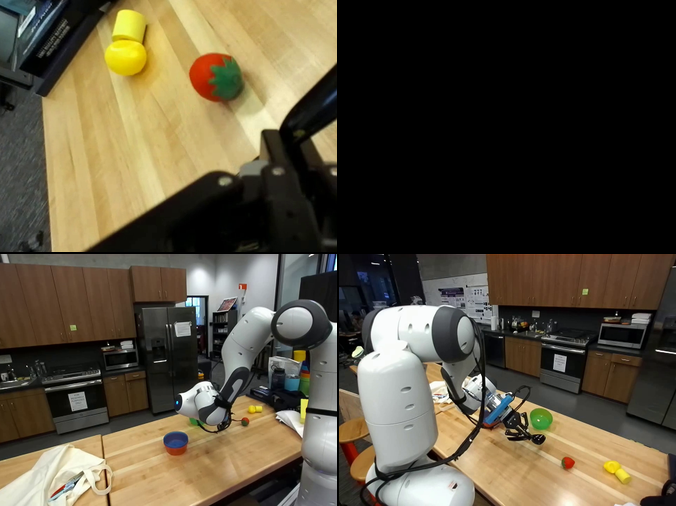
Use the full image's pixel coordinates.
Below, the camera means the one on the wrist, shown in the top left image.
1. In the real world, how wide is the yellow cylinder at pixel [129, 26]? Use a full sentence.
The real-world width of the yellow cylinder at pixel [129, 26] is close to 3.9 cm.
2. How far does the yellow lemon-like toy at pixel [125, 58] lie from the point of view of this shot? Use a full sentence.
The yellow lemon-like toy at pixel [125, 58] lies at roughly 42.8 cm from the camera.
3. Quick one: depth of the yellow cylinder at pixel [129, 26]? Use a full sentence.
The yellow cylinder at pixel [129, 26] is at a depth of 45.5 cm.
